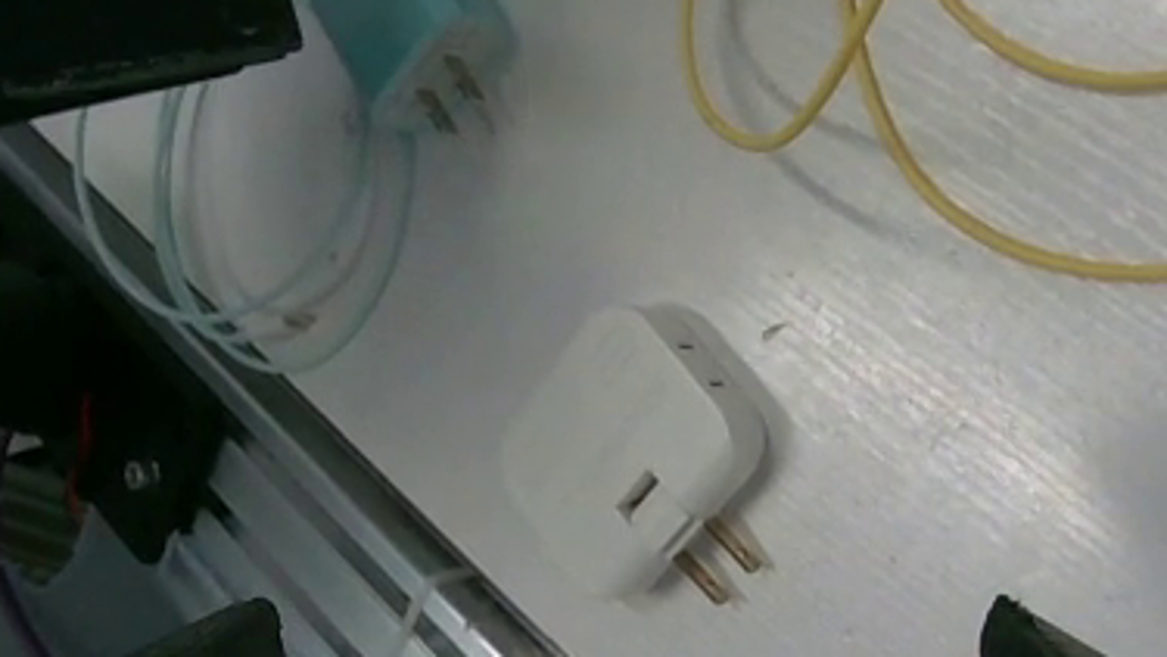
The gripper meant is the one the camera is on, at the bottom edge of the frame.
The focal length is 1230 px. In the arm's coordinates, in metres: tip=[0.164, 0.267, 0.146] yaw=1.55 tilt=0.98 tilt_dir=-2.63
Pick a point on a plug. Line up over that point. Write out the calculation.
Plug: at (639, 440)
Going straight down, the gripper lands at: (1043, 531)
Offset right in the picture ≈ -0.094 m
Offset up in the picture ≈ 0.017 m
Picture right, in the arm's axes = (cos(yaw), sin(yaw)) = (cos(1.55), sin(1.55)) = (0.021, 1.000)
Picture up, in the arm's axes = (-sin(yaw), cos(yaw)) = (-1.000, 0.021)
Move = offset right * picture right + offset up * picture up = -0.094 * (0.021, 1.000) + 0.017 * (-1.000, 0.021) = (-0.019, -0.094) m
Target = tip + move = (0.164, 0.267) + (-0.019, -0.094) = (0.145, 0.173) m
Length of the move = sqrt((-0.019)^2 + (-0.094)^2) = 0.096 m
Lined up before moving (within 0.02 m)? 0.096 >= 0.02, so no
